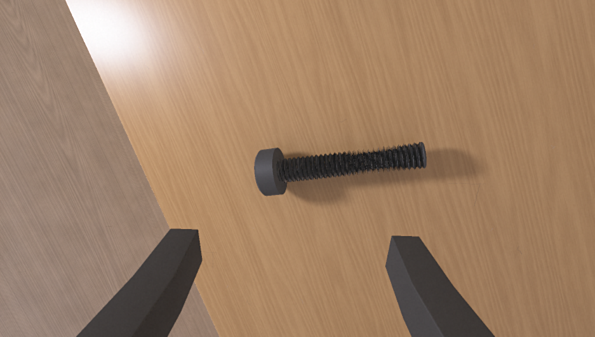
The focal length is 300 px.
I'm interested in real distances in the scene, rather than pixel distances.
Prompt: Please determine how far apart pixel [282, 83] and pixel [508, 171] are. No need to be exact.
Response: roughly 0.18 m

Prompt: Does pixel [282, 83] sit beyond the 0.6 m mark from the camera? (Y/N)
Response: N

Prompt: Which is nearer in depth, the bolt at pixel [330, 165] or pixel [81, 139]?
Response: the bolt at pixel [330, 165]

